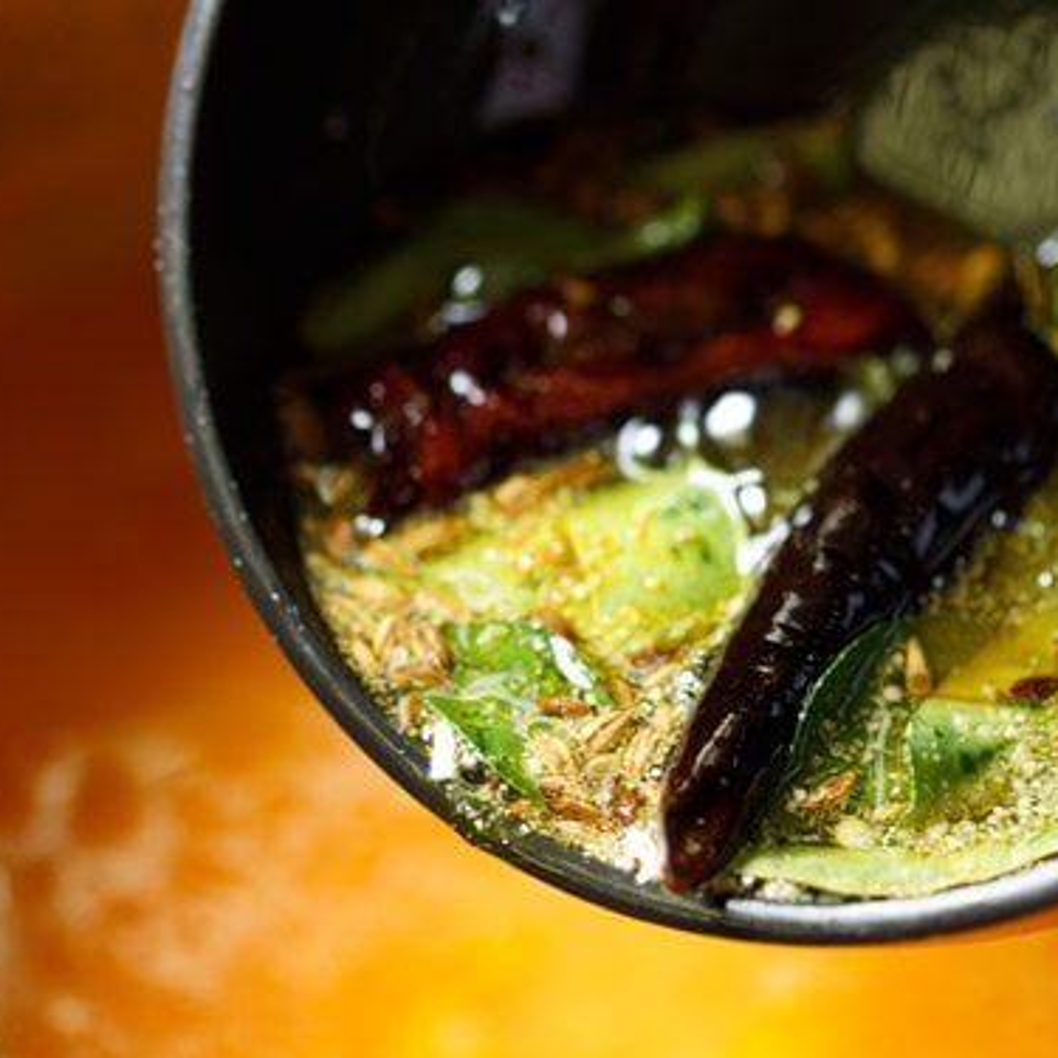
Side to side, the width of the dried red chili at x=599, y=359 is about 1.1 cm.
